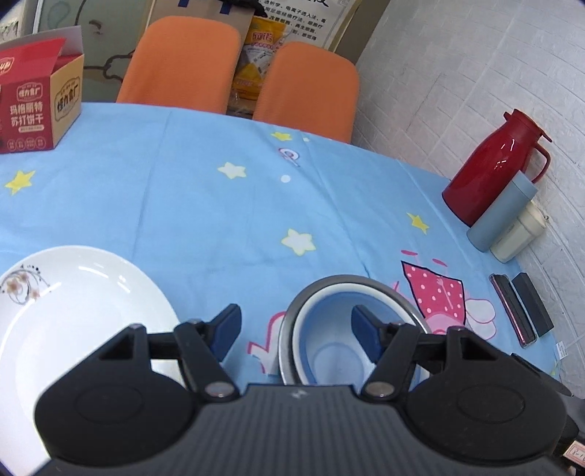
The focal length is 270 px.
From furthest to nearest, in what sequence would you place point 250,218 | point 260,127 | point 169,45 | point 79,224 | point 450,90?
1. point 450,90
2. point 169,45
3. point 260,127
4. point 250,218
5. point 79,224

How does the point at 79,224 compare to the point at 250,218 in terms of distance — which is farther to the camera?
the point at 250,218

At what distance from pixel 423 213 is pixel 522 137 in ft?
0.975

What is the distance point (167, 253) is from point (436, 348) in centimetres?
21.5

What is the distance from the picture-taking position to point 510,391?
0.155 feet

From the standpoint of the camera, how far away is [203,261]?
0.751 ft

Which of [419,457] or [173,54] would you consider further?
[173,54]

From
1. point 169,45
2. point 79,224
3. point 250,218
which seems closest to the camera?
point 79,224

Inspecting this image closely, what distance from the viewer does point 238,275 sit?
0.234 meters

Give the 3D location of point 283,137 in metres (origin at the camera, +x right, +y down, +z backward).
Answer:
(-0.032, -0.184, -0.450)

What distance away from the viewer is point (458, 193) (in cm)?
52.9

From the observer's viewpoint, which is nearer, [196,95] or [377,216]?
[377,216]

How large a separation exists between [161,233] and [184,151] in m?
0.150

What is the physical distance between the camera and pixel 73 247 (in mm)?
139

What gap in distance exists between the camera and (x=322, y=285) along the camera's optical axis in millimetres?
205

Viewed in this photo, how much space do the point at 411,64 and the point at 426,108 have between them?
0.760ft

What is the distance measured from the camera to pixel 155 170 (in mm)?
279

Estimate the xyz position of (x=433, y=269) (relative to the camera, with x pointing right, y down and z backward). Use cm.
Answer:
(18.8, 3.7, -35.6)

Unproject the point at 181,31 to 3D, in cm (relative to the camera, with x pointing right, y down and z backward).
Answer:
(-36.5, -64.0, -57.3)

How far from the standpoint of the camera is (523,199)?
379mm

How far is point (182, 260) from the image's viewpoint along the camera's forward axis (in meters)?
0.221

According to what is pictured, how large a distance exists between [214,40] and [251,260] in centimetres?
75.4

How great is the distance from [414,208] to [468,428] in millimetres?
467
